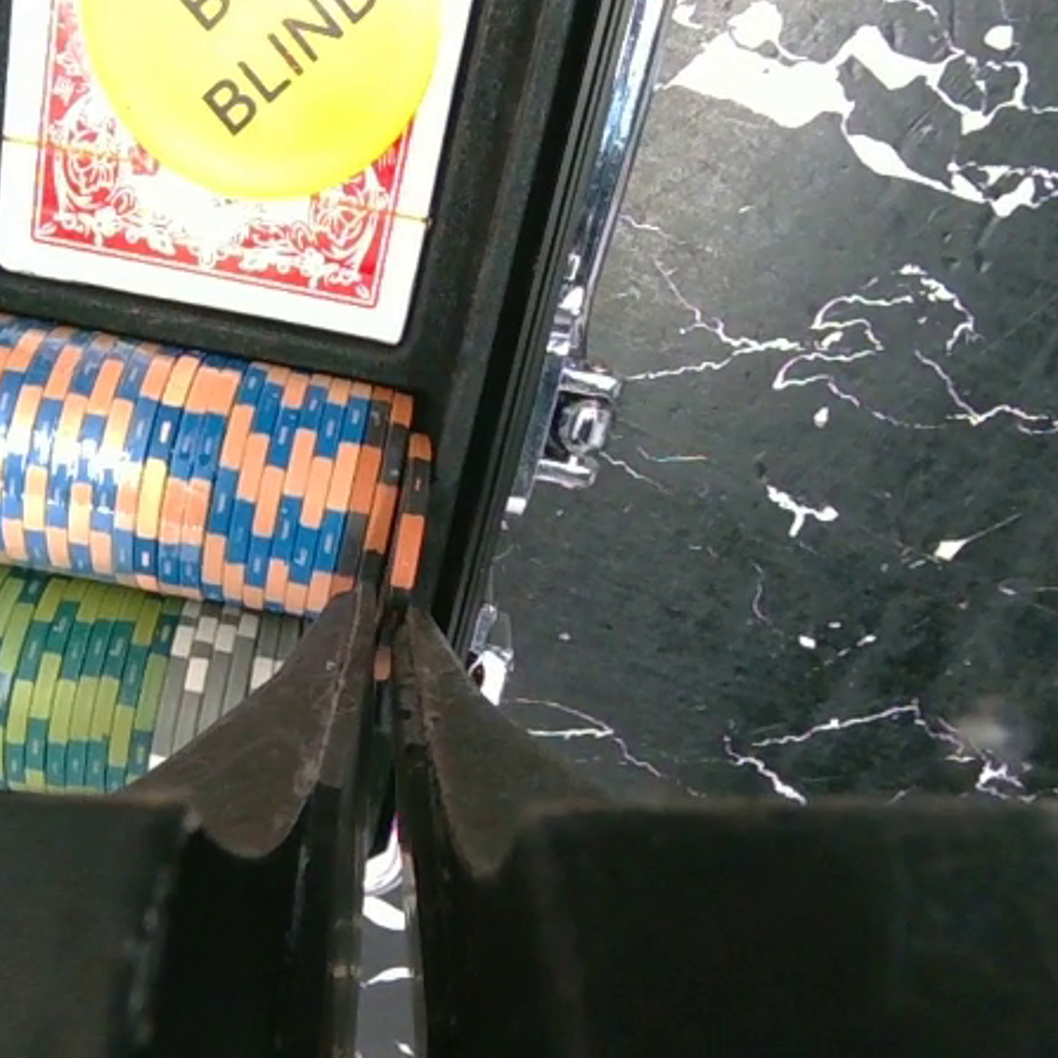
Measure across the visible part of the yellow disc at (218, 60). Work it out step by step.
Real size: about 4.7 cm
Endpoints: (91, 60), (436, 60)
Size in the image = 436 - 91 = 345 px
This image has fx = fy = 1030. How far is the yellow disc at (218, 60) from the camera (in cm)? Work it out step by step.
Depth = focal length * real size / size in the image = 1030 * 4.7 / 345 = 14.0 cm
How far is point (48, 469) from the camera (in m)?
0.148
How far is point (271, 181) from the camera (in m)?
0.145
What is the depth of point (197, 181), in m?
0.146
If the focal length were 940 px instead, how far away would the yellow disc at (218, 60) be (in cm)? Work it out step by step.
Depth = focal length * real size / size in the image = 940 * 4.7 / 345 = 12.8 cm
